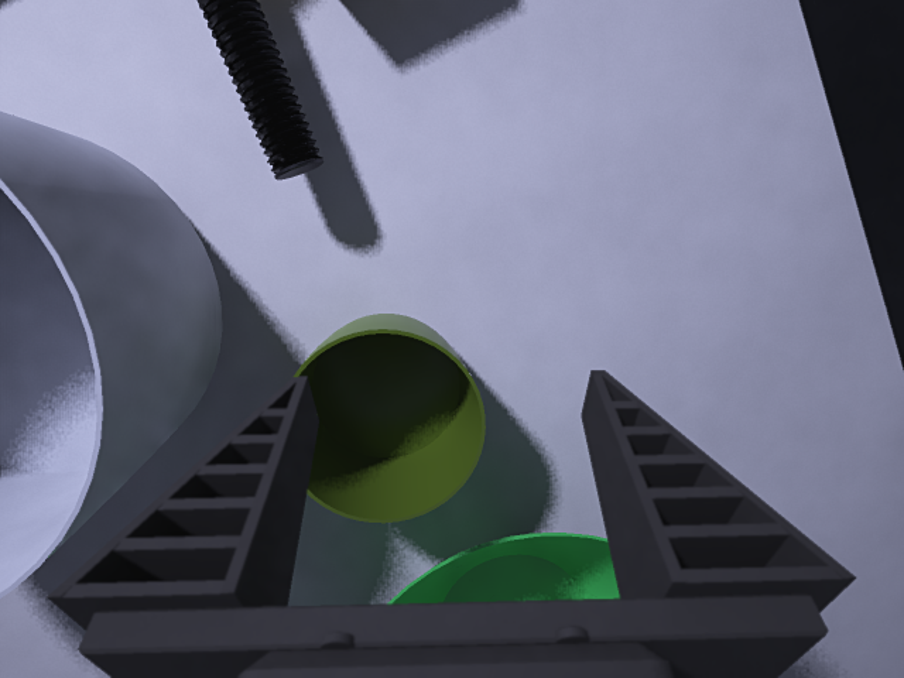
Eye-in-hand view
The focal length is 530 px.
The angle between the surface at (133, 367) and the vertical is 0 degrees.
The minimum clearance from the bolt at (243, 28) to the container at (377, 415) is 6.0 centimetres.
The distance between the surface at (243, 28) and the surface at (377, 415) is 15.8 centimetres.
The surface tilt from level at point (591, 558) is 48 degrees.
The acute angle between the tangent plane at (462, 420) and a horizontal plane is 85 degrees.
